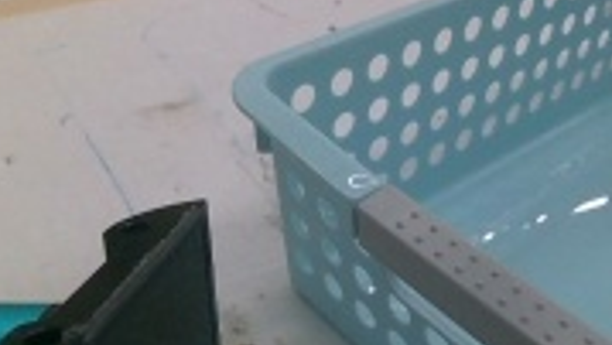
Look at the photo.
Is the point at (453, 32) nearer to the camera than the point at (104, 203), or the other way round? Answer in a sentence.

When the point at (104, 203) and the point at (453, 32) are compared by distance to the camera, the closer is the point at (453, 32).

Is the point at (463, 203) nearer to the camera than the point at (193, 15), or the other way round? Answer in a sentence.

When the point at (193, 15) and the point at (463, 203) are compared by distance to the camera, the closer is the point at (463, 203).

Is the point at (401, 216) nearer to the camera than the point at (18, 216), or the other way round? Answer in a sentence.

When the point at (18, 216) and the point at (401, 216) are compared by distance to the camera, the closer is the point at (401, 216).

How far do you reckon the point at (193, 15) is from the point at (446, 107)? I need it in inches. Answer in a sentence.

The estimated distance from the point at (446, 107) to the point at (193, 15) is 8.1 inches.

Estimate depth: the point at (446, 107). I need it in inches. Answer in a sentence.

In this image, the depth of the point at (446, 107) is roughly 10.9 inches.

